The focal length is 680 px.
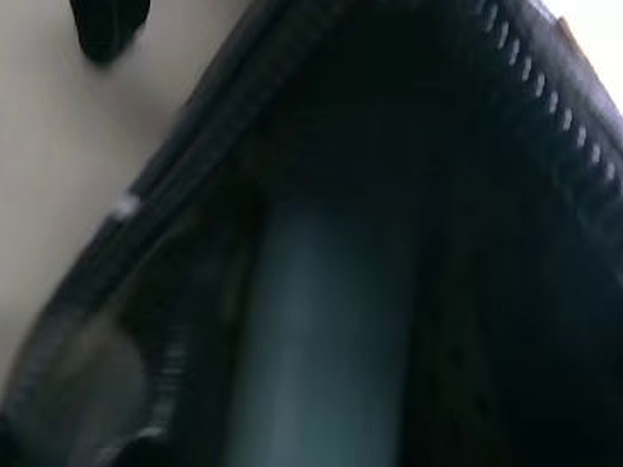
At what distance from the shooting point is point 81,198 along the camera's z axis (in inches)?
4.15

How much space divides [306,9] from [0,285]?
0.218ft

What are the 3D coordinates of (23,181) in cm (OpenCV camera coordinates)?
(-4.3, -0.8, 10.0)

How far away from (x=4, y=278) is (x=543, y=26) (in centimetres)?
8.2

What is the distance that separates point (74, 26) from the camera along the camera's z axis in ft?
0.34

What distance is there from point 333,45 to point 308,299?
0.089ft

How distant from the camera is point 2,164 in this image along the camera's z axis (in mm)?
98

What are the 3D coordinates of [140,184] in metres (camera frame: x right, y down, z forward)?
(-0.018, -0.005, 0.071)

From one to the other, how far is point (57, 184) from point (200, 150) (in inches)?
1.91

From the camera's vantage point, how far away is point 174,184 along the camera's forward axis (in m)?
0.07

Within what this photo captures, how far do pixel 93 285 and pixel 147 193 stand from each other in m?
0.01

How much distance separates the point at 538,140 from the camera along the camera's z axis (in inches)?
2.34

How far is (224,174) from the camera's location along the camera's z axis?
0.215 feet

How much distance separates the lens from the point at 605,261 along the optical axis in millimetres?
62

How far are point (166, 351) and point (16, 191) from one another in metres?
0.05

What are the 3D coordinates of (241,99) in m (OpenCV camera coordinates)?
(-0.007, -0.013, 0.063)

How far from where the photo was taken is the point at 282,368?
7.1cm

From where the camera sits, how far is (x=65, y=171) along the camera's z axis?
10.4 centimetres
